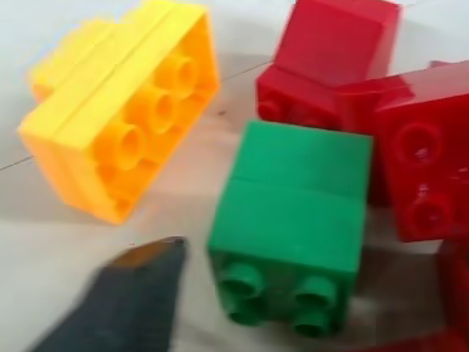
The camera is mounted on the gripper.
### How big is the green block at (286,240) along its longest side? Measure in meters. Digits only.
0.046

